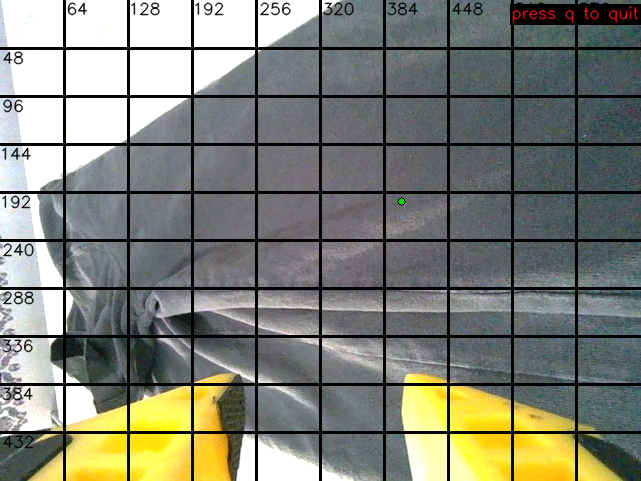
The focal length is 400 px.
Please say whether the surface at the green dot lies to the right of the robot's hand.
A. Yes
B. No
A
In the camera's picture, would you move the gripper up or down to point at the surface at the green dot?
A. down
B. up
B
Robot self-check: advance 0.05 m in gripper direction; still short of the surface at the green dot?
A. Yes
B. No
A
